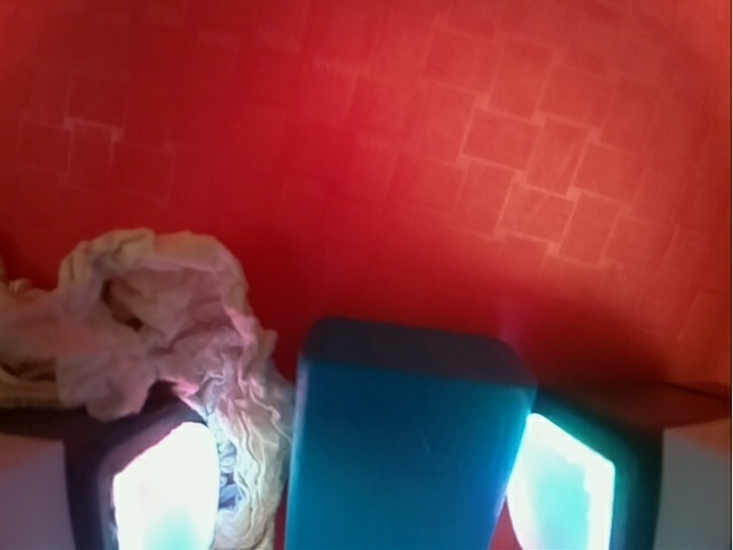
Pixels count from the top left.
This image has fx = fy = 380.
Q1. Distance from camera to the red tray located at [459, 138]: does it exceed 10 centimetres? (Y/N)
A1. N

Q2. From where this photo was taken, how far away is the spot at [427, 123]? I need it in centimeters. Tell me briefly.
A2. Approximately 6.2 centimetres.

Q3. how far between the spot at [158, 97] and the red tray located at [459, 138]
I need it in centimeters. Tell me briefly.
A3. ~5.2 centimetres

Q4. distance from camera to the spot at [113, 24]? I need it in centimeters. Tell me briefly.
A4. Roughly 6.0 centimetres from the viewpoint.

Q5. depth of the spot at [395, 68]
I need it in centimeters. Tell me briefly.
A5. The camera is 6.0 centimetres from the spot at [395, 68].

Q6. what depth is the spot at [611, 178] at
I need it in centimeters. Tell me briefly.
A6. 6.3 centimetres or so.

